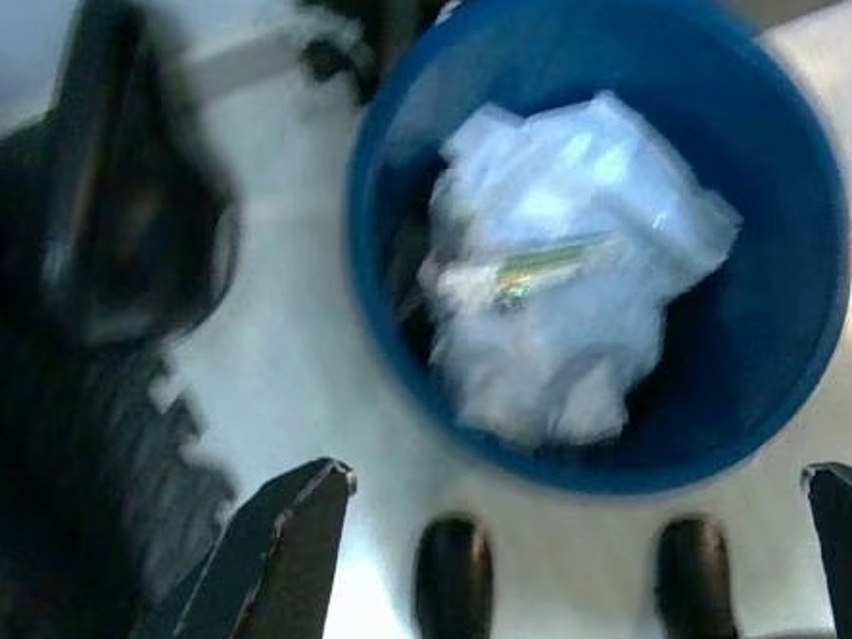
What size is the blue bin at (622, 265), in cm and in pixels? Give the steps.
Physical size ≈ 28.8 cm
Edges: (436, 25), (762, 444)
Apparent size = √((762 − 436)² + (444 − 25)²) = 531 px
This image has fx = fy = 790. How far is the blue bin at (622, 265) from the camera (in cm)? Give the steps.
Depth = focal length × physical size / apparent size = 790 × 28.8 / 531 = 42.8 cm
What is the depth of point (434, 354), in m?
0.529
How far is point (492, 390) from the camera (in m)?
0.533
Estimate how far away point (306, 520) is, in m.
0.092
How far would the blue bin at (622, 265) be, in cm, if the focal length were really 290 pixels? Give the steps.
Depth = focal length × physical size / apparent size = 290 × 28.8 / 531 = 15.7 cm
